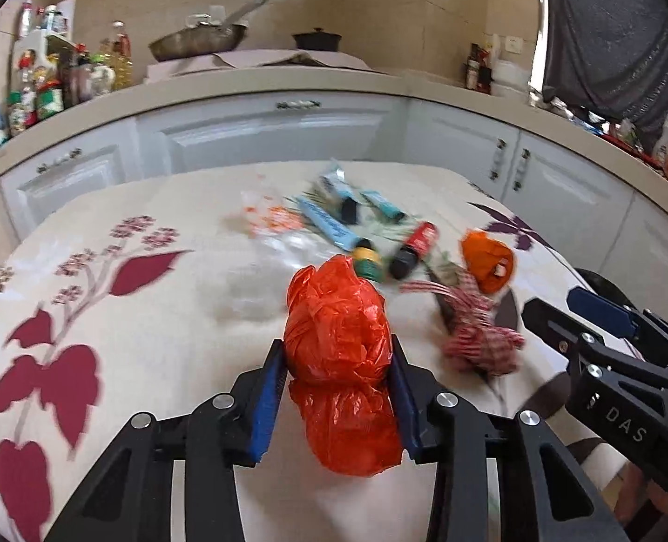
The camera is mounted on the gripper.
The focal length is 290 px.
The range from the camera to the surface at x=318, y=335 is 9.4 centimetres.
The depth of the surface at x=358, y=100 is 71.4 centimetres.
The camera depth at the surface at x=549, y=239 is 58.3 centimetres.
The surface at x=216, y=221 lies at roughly 28.1 centimetres from the camera.
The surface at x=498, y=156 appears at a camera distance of 62.5 centimetres.
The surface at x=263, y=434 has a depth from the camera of 7.0 centimetres.
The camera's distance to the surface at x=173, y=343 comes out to 15.6 centimetres.
